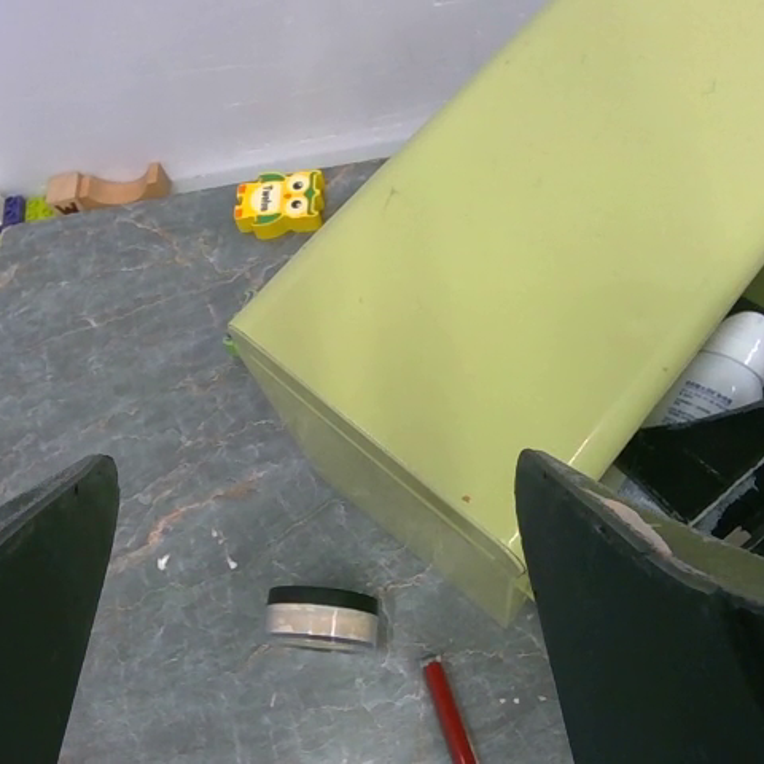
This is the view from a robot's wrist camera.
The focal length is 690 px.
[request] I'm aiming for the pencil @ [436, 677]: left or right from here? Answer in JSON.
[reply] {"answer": "right"}
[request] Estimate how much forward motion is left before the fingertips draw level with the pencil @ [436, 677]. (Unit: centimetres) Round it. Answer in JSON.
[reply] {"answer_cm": 3}
